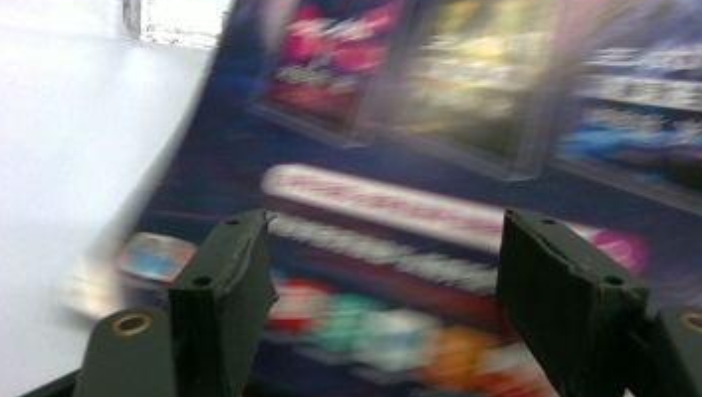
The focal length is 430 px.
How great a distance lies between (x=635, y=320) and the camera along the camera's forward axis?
0.222ft

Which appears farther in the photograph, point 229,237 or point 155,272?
point 155,272

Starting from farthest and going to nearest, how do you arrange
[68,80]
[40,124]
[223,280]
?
[68,80] → [40,124] → [223,280]

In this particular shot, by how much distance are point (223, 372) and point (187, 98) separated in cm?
16.2

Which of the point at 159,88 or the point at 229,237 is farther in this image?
the point at 159,88

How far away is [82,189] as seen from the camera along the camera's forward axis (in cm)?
14.6

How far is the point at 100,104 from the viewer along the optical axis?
0.588ft

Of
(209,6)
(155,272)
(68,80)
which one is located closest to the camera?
(155,272)

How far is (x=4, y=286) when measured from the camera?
0.115 metres

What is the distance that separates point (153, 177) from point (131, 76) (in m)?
0.068

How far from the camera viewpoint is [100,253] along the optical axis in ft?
0.434

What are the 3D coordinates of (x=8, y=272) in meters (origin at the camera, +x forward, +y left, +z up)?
(0.118, 0.096, -0.021)

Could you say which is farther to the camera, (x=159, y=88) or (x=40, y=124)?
(x=159, y=88)

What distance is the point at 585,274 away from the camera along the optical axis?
0.071m

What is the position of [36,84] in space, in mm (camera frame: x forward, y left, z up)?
(174, 129, 47)

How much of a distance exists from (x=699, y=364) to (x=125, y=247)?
137 millimetres

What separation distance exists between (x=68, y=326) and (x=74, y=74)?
12.3 centimetres

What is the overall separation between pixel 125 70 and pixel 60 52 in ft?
0.091

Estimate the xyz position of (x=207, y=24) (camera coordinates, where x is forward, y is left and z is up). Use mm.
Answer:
(251, 84, 101)

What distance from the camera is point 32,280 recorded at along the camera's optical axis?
0.390ft

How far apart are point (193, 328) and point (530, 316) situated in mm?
64

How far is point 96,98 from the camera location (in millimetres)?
181

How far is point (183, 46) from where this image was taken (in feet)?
0.759
